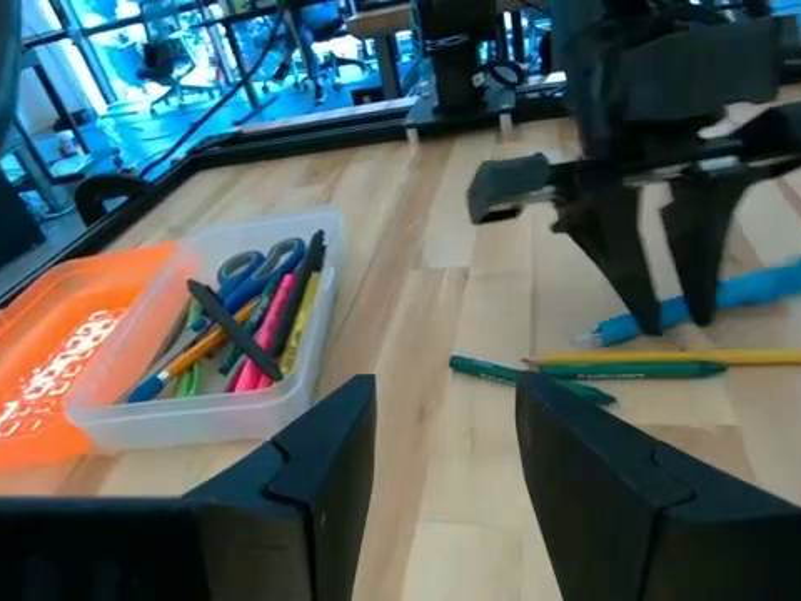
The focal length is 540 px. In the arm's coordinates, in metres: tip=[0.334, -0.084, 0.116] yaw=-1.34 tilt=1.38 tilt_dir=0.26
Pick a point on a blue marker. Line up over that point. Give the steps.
Blue marker: pixel (745, 287)
Going straight down, the gripper lands: below the picture
Error right in the picture: about 0.166 m
Error up in the picture: about 0.175 m
Picture right, in the arm's axes = (cos(yaw), sin(yaw)) = (cos(-1.34), sin(-1.34)) = (0.229, -0.973)
Picture up, in the arm's axes = (-sin(yaw), cos(yaw)) = (0.973, 0.229)
Move = error right * picture right + error up * picture up = 0.166 * (0.229, -0.973) + 0.175 * (0.973, 0.229) = (0.208, -0.121) m
New position = tip + move = (0.334, -0.084) + (0.208, -0.121) = (0.542, -0.205) m
Length of the move = sqrt(0.208^2 + (-0.121)^2) = 0.241 m
Lined up to begin with (within 0.02 m)? 0.241 >= 0.02, so no
